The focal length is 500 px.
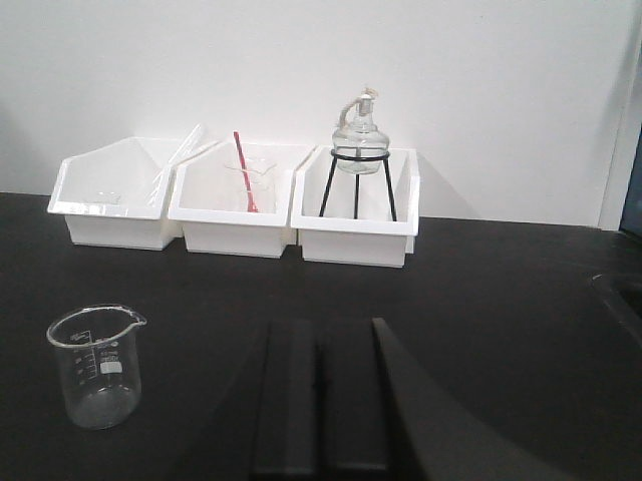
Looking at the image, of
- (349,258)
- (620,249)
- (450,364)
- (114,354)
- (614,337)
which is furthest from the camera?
(620,249)

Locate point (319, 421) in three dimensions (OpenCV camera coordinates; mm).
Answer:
(0, 31, 79)

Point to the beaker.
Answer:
(95,366)

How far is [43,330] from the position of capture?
476mm

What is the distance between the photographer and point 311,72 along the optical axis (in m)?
0.761

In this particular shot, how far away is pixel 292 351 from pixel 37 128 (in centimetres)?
90.9

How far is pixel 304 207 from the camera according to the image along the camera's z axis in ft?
2.055

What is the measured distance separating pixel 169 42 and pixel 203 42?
55 mm

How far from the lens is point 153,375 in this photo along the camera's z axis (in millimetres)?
414

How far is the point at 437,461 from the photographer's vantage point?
0.065 m

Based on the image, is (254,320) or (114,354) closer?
(114,354)

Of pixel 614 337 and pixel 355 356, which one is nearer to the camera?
pixel 355 356

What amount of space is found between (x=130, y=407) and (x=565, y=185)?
687mm

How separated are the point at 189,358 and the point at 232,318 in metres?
0.073

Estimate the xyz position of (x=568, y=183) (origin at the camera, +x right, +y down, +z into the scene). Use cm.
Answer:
(38.5, -6.3, 77.1)

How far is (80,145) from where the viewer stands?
852mm

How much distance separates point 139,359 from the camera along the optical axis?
1.424 feet

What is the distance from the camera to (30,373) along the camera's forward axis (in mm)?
414
